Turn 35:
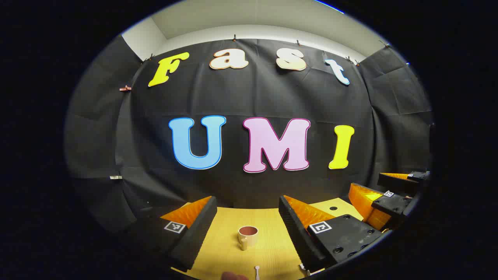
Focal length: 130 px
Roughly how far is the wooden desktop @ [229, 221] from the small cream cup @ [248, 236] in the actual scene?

249 millimetres

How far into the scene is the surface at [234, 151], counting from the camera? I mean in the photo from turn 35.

628 millimetres

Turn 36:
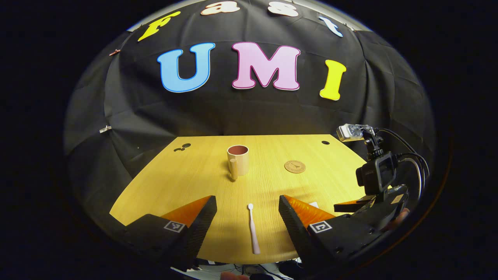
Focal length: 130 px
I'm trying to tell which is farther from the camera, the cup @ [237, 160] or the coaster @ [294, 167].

the coaster

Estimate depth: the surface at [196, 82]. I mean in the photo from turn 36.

536 millimetres

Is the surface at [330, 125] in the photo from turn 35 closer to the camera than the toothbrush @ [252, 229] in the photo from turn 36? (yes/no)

no

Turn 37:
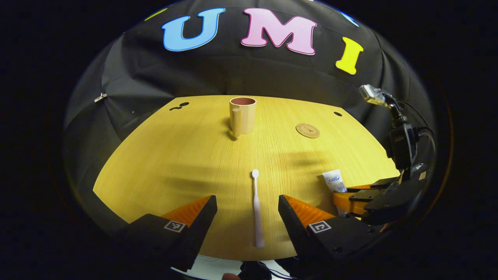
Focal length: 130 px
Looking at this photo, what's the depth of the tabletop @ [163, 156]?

275 millimetres

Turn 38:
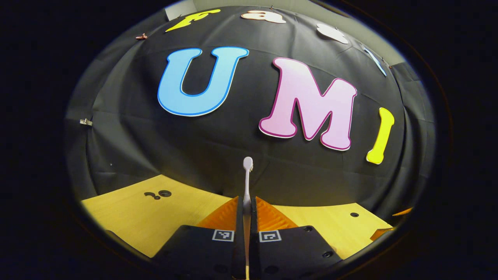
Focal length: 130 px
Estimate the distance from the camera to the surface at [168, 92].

351 millimetres

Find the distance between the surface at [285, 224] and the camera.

71 millimetres

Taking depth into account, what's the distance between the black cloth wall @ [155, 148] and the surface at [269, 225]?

520 millimetres

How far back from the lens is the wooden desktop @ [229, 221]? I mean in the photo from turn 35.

531 millimetres

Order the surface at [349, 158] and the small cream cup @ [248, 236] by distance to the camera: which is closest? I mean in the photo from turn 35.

the small cream cup @ [248, 236]

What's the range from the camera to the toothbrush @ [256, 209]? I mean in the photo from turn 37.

183 millimetres

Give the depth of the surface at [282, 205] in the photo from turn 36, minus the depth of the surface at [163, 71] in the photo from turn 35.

-443 millimetres

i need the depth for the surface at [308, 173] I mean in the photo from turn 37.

252 millimetres

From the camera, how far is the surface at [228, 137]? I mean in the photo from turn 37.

344 millimetres

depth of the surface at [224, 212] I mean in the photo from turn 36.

285 millimetres

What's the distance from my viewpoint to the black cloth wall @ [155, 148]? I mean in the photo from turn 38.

409 millimetres

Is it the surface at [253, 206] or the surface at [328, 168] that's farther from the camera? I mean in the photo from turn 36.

the surface at [328, 168]

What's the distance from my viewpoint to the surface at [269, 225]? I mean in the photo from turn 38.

70 millimetres

